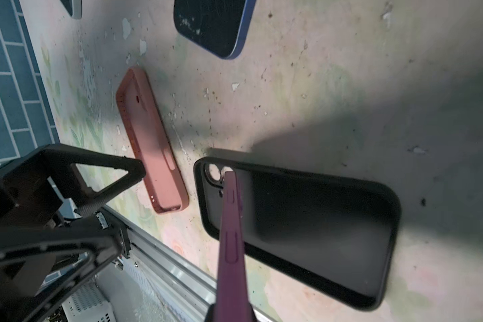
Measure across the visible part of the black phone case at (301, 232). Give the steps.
Real span ≈ 15.4 cm
Edges: (200, 211), (392, 251)
Span in the image = √((392 − 200)² + (251 − 211)²) = 196 px
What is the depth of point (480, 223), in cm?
9.6
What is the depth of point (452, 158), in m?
0.10
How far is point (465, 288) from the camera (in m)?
0.10
